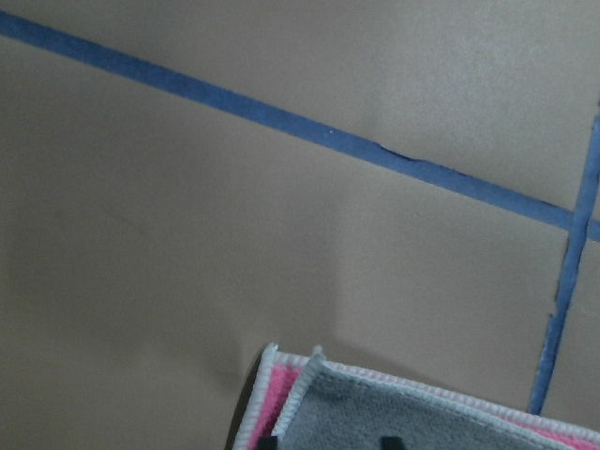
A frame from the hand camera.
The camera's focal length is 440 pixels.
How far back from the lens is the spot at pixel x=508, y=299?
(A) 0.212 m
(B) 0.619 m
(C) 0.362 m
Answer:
A
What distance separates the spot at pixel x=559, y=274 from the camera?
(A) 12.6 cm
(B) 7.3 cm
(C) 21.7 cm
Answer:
C
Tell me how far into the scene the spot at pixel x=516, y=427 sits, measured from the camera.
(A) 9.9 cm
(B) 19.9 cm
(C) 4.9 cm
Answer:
B
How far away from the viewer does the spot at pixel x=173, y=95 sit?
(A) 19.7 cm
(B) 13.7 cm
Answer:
A
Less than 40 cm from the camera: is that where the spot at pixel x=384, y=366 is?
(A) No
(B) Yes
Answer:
B
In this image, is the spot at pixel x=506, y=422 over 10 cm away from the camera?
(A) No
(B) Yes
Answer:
B
